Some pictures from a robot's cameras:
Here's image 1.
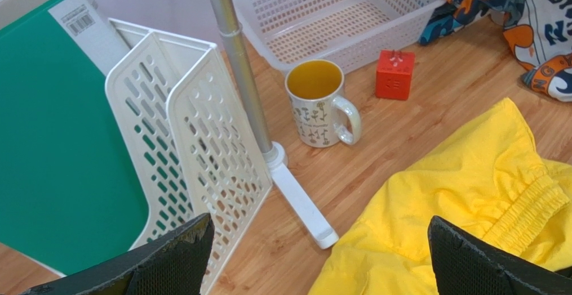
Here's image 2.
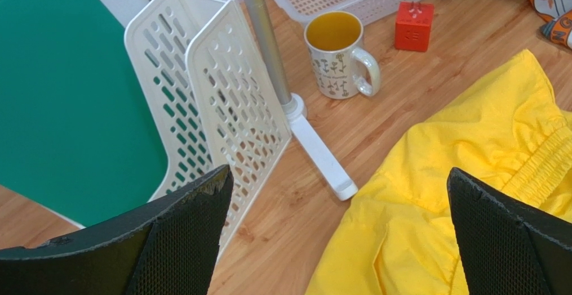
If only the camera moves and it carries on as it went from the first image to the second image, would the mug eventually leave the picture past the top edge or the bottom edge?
the top edge
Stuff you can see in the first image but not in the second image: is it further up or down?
up
